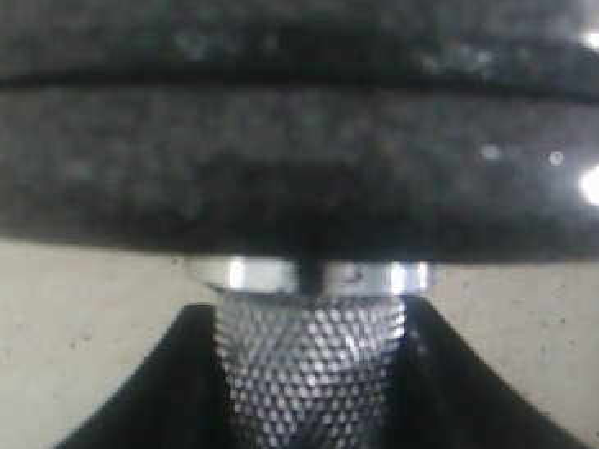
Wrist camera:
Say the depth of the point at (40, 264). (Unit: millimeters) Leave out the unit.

157

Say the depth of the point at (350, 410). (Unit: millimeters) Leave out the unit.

97

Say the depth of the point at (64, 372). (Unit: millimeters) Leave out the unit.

157

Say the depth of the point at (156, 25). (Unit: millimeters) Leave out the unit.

72

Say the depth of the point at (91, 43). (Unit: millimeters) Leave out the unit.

75

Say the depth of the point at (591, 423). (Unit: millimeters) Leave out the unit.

174

